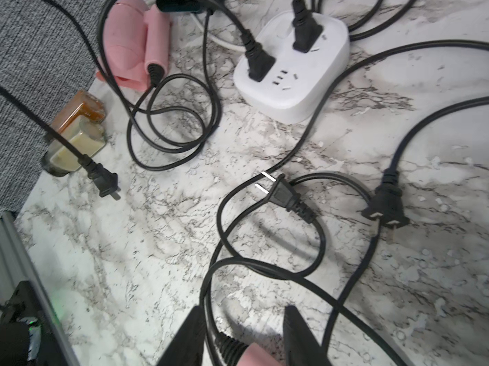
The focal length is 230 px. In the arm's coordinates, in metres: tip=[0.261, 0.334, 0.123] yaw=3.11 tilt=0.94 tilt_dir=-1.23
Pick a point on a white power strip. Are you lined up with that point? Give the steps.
White power strip: at (312, 79)
Where the gripper would land if lowered straight down: (306, 307)
Offset right in the picture ~ 0.030 m
Offset up in the picture ~ 0.178 m
Picture right, in the arm's axes = (cos(yaw), sin(yaw)) = (cos(3.11), sin(3.11)) = (-1.000, 0.032)
Picture up, in the arm's axes = (-sin(yaw), cos(yaw)) = (-0.032, -1.000)
Move = offset right * picture right + offset up * picture up = 0.030 * (-1.000, 0.032) + 0.178 * (-0.032, -1.000) = (-0.036, -0.177) m
Target = tip + move = (0.261, 0.334) + (-0.036, -0.177) = (0.225, 0.157) m
Distance to move = sqrt((-0.036)**2 + (-0.177)**2) = 0.181 m
Lined up (within 0.02 m)? 0.181 >= 0.02, so no
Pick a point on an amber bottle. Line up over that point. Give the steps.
Amber bottle: at (80, 129)
Where the gripper would land if lowered straight down: (306, 307)
Offset right in the picture ~ -0.316 m
Offset up in the picture ~ 0.227 m
Picture right, in the arm's axes = (cos(yaw), sin(yaw)) = (cos(3.11), sin(3.11)) = (-1.000, 0.032)
Picture up, in the arm's axes = (-sin(yaw), cos(yaw)) = (-0.032, -1.000)
Move = offset right * picture right + offset up * picture up = -0.316 * (-1.000, 0.032) + 0.227 * (-0.032, -1.000) = (0.309, -0.237) m
Target = tip + move = (0.261, 0.334) + (0.309, -0.237) = (0.570, 0.097) m
Distance to move = sqrt(0.309**2 + (-0.237)**2) = 0.389 m
Lined up before moving (within 0.02 m)? 0.389 >= 0.02, so no
